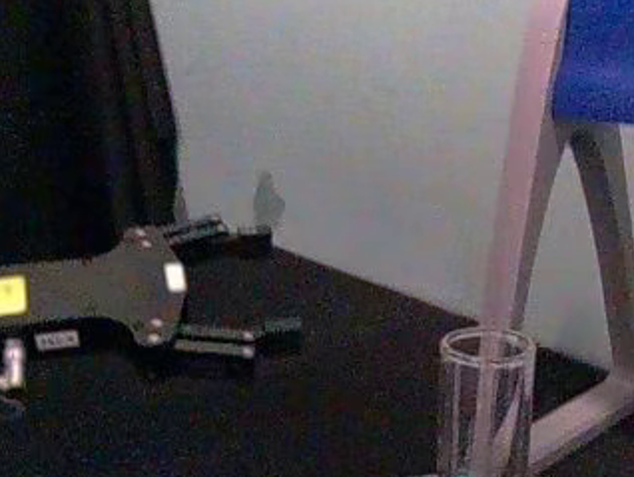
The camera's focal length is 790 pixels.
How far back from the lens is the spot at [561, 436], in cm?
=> around 44.3 centimeters
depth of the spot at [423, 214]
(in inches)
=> around 26.4 inches
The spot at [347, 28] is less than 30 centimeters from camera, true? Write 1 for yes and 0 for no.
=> 0
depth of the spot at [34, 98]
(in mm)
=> around 985 millimeters
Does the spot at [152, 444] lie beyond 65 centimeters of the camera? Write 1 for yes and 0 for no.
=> 0
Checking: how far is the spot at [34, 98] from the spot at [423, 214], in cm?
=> around 54.2 centimeters
